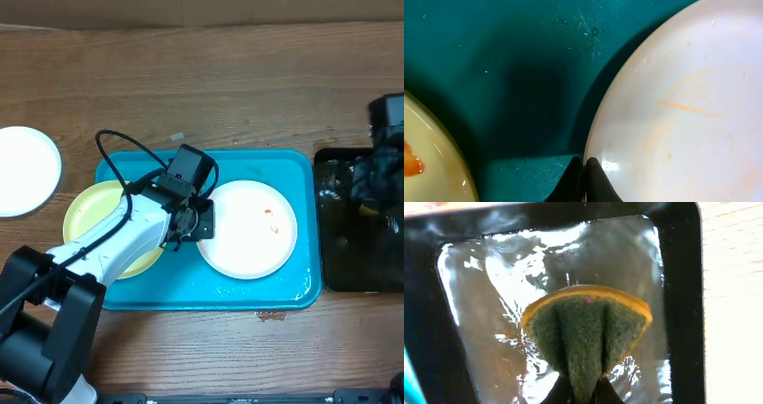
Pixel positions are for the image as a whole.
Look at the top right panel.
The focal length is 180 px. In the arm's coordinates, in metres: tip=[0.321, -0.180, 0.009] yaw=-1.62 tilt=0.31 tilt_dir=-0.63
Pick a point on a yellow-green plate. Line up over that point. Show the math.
Yellow-green plate: at (427, 157)
Going straight down, the gripper lands at: (579, 155)
Offset right in the image ~ -0.076 m
Offset up in the image ~ 0.007 m
Image right, in the arm's axes = (cos(yaw), sin(yaw)) = (cos(-1.62), sin(-1.62)) = (-0.049, -0.999)
Image up, in the arm's axes = (-sin(yaw), cos(yaw)) = (0.999, -0.049)
Move = offset right * image right + offset up * image up = -0.076 * (-0.049, -0.999) + 0.007 * (0.999, -0.049) = (0.011, 0.076) m
New position = tip + move = (0.321, -0.180) + (0.011, 0.076) = (0.332, -0.104) m
Length of the move = sqrt(0.011**2 + 0.076**2) = 0.077 m
Lined up before moving (within 0.02 m)? 0.077 >= 0.02, so no
